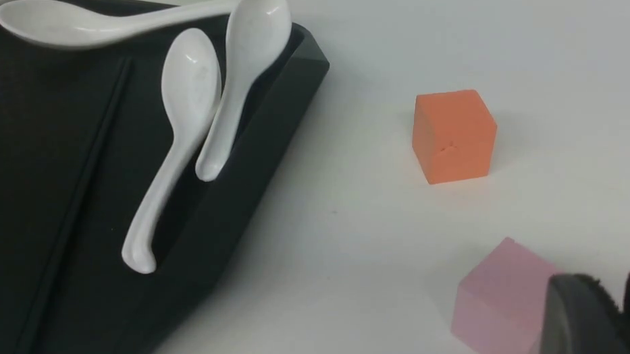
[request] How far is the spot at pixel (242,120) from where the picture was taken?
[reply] 0.334 m
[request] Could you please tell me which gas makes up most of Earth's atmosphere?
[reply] Nitrogen.
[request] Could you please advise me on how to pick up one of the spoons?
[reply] Grip it gently by the handle.
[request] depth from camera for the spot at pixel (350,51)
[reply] 0.412 m
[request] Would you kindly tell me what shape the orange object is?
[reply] It's a cube.
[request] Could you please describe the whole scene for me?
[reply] A black tray holding white spoons sits on the left side of a white surface. To the right are an orange block and a pink block, and part of a dark gripper shows at the lower right edge.
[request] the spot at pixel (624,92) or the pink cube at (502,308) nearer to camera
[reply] the pink cube at (502,308)
